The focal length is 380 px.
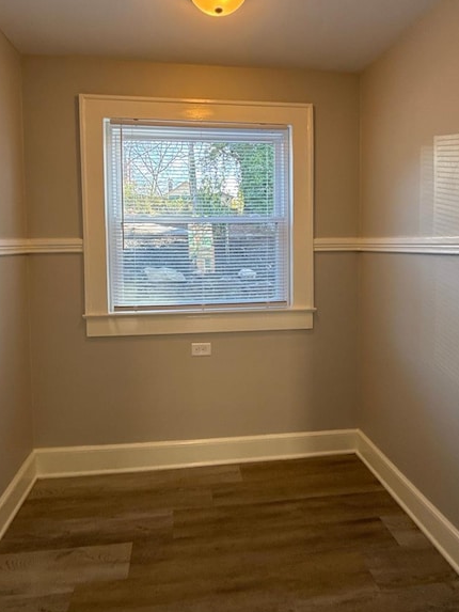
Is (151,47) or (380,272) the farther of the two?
(380,272)

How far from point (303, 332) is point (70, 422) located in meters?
1.49

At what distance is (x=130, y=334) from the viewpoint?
223 cm

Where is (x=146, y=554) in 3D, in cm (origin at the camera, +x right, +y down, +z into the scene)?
(-37, 107, 178)

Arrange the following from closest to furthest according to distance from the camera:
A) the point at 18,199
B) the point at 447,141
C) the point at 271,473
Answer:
the point at 447,141 < the point at 18,199 < the point at 271,473

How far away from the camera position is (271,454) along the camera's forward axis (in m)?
2.49

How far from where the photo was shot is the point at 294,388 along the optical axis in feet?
8.04

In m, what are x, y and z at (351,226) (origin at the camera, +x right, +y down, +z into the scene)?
(0.77, -0.51, 2.35)

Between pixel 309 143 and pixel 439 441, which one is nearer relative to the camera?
pixel 439 441

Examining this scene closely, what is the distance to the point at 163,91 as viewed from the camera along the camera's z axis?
2015 millimetres

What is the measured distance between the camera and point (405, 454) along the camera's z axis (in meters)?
2.08

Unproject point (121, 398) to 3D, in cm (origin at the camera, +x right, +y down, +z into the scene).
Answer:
(-65, 53, 230)

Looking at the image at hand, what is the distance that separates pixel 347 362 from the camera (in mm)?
2487

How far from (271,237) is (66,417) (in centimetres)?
163

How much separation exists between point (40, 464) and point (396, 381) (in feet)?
6.80

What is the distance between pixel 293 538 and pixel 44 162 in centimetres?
229

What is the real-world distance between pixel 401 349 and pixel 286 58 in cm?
171

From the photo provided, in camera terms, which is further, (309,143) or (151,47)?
(309,143)

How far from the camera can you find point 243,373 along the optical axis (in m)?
2.39

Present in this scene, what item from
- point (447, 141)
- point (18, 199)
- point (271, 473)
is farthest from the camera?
point (271, 473)

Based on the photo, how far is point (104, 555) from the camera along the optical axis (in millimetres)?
1773

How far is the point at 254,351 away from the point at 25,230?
1518 millimetres

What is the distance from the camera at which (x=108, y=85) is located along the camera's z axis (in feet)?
6.47
